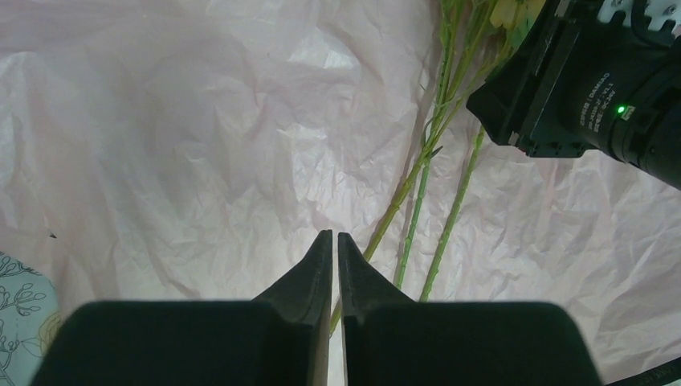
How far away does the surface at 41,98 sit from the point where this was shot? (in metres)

0.217 m.

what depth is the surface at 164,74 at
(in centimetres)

Approximately 23.7 cm.

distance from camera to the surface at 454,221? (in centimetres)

Somewhere near 30.7 cm.

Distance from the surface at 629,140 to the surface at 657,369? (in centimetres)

About 28.0 cm, straight-line.

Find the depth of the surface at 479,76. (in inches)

It's about 11.8 in away.

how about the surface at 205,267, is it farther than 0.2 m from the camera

Yes

